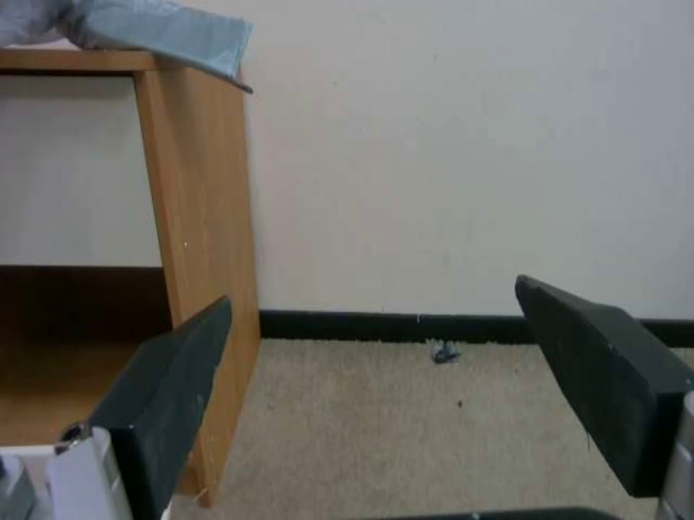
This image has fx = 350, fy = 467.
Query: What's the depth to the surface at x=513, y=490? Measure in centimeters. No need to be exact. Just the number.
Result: 56
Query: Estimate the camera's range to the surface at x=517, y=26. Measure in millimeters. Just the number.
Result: 644
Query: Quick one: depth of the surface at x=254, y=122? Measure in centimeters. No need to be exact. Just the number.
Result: 69
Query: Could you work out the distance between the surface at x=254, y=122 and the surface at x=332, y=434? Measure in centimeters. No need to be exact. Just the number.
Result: 47
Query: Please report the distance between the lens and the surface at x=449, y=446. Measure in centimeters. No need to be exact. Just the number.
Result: 62
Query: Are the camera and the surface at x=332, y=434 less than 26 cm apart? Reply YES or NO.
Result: NO.
